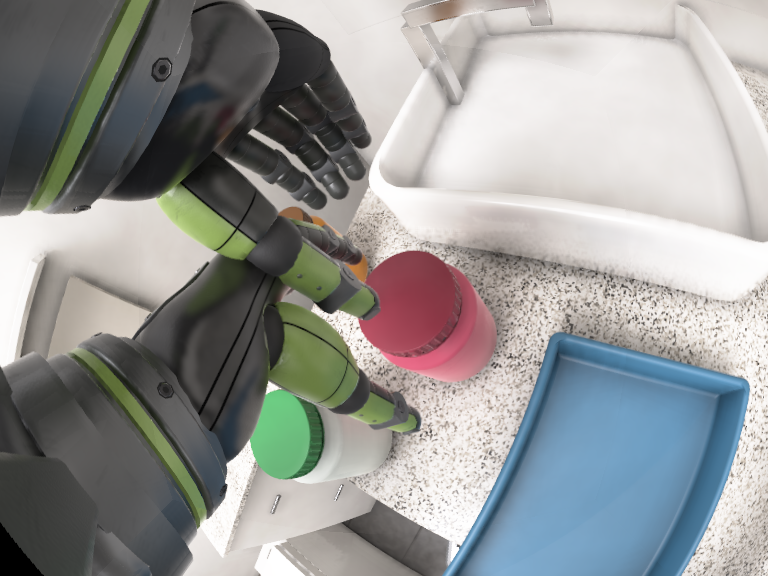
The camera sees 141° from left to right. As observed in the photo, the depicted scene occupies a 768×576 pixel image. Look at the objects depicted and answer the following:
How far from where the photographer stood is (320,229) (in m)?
0.169

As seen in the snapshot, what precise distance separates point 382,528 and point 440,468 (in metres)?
1.127

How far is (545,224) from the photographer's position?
245 mm

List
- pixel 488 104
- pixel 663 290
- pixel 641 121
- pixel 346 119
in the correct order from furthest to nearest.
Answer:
pixel 488 104, pixel 641 121, pixel 663 290, pixel 346 119

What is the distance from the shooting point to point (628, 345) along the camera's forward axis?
0.234 metres

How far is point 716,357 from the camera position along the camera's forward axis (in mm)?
174

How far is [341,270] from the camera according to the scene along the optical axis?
12.6 cm

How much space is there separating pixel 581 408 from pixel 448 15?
0.478 m

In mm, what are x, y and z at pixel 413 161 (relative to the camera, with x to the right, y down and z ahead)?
(41, -175, 408)

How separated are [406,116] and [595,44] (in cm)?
41.5

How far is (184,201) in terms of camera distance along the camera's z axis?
0.080 meters

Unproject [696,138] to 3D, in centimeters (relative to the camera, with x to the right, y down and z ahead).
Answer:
(40.3, -19.3, 22.3)

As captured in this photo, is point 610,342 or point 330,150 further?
point 610,342

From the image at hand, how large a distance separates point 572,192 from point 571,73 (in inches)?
10.24

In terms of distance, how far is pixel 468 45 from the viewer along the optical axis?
1.550ft

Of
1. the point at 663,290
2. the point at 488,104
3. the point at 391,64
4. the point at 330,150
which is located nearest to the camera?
the point at 330,150

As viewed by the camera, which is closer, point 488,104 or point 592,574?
point 592,574

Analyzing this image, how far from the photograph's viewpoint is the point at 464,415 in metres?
0.295

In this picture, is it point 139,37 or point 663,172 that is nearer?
point 139,37

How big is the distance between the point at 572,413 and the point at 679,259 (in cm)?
16.9

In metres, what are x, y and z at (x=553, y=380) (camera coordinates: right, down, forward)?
(0.160, 0.087, 0.256)

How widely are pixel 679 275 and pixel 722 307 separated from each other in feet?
0.261

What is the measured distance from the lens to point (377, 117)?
0.922 metres
